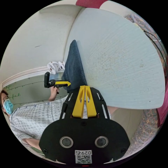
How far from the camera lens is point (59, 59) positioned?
804mm

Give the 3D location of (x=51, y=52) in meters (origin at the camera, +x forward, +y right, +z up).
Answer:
(0.555, -0.505, 0.512)

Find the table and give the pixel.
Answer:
(119, 61)

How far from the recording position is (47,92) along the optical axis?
0.93 meters

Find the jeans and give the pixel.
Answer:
[74,66]

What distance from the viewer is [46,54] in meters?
0.56

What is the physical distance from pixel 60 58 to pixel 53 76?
1.541 feet

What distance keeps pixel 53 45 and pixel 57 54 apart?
193 mm

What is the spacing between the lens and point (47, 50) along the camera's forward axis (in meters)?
0.49

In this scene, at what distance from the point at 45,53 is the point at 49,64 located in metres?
0.19

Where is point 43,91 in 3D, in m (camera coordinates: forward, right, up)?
(0.904, -0.928, -0.150)

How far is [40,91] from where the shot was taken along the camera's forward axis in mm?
880

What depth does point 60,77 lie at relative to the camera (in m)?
1.09

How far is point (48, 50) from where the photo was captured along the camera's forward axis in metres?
0.51

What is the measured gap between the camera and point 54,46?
0.49 meters
